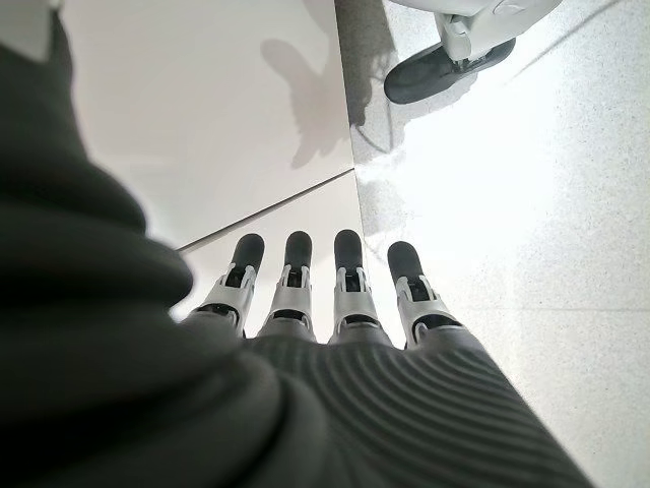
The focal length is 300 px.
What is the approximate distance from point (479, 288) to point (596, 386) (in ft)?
0.899

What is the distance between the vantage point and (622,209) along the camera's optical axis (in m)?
0.454

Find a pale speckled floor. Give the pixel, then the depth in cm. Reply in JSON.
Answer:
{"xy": [527, 202], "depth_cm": 49.9}

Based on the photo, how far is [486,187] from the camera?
1.687 feet

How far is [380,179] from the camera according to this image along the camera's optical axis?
1.880 feet

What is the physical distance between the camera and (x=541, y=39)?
427 millimetres

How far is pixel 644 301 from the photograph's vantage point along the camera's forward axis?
47.8cm

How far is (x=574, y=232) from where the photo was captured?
1.601 feet

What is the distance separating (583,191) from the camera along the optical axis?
46.6 cm

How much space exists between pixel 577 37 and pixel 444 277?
1.338 feet

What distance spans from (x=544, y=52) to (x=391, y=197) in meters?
0.297

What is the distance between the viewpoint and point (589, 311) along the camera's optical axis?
0.513 metres

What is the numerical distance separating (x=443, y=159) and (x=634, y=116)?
0.254 metres

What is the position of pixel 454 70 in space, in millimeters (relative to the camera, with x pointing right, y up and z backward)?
(215, 243, -419)

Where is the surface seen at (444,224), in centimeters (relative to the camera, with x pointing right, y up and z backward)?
(26.7, 4.1, -55.7)
